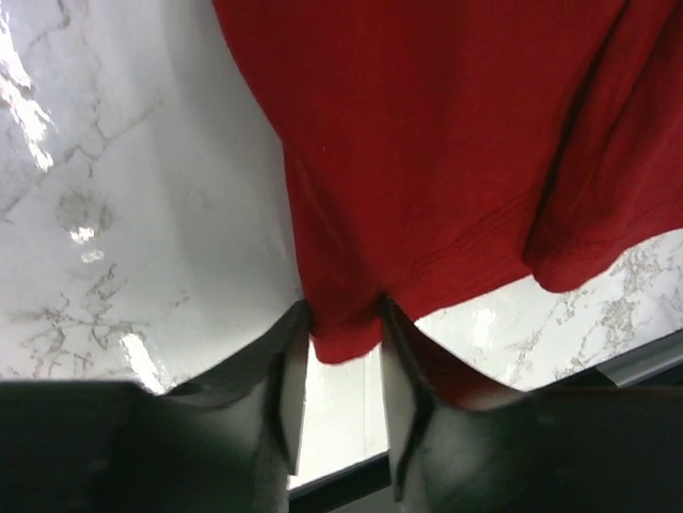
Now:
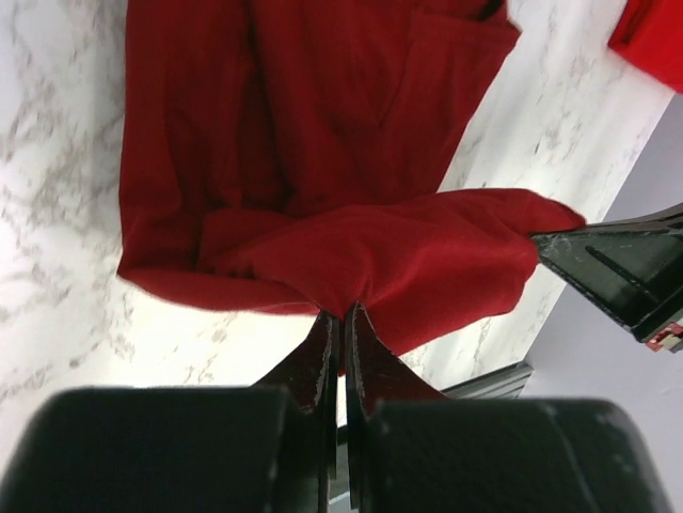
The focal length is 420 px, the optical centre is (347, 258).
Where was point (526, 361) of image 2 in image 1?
out of view
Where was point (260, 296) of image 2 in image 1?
moved
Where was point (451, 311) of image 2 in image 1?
moved
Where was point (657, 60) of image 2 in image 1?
out of view
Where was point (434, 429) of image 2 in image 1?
on the gripper
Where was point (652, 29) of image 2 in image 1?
out of view
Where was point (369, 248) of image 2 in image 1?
moved
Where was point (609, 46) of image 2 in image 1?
out of view
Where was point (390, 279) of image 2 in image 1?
moved
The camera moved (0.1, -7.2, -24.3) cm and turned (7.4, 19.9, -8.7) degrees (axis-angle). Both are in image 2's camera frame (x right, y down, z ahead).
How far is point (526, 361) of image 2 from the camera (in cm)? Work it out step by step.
Same point in image 1: out of view, so can't triangulate
Depth ≈ 82.0 cm
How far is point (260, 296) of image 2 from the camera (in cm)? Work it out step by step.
Same point in image 1: it moved, so can't triangulate
Depth ≈ 17.7 cm
